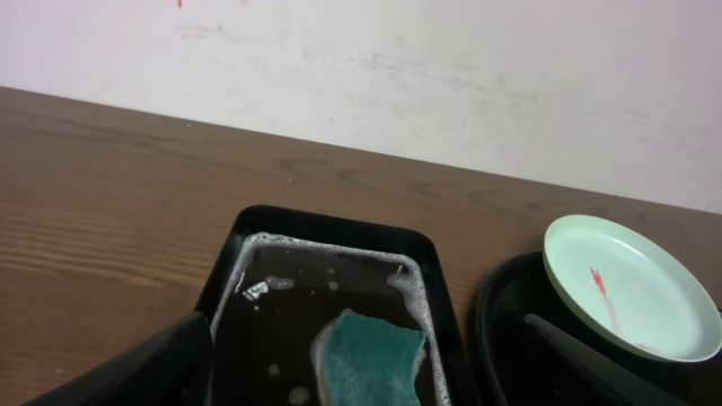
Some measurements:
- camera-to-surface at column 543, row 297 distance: 14.8 in
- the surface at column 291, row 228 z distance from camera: 13.8 in
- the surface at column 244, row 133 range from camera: 22.0 in
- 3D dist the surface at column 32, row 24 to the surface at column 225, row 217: 15.2 in
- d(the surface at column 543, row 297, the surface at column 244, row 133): 18.1 in
